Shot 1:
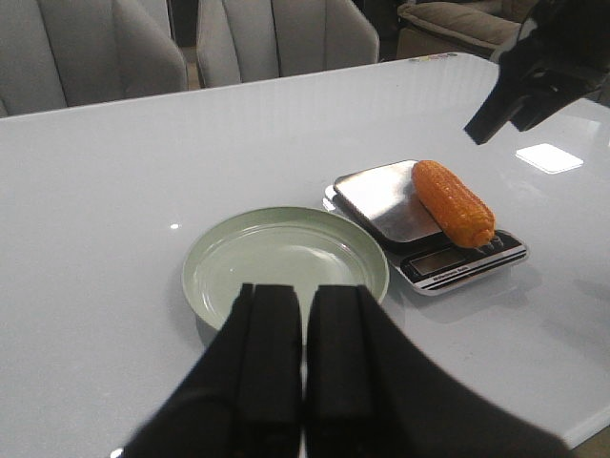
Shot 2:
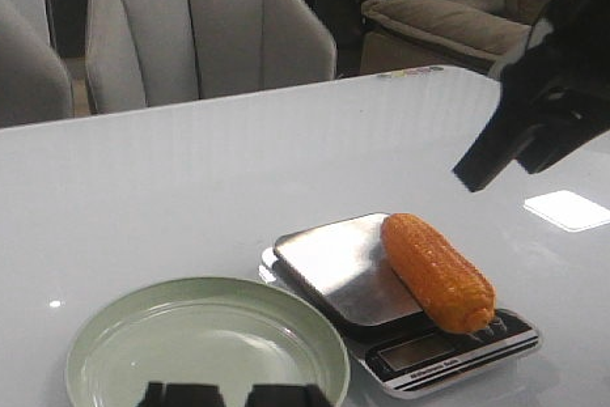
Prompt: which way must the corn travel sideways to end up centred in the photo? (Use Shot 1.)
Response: Left

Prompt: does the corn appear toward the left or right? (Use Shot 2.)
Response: Right

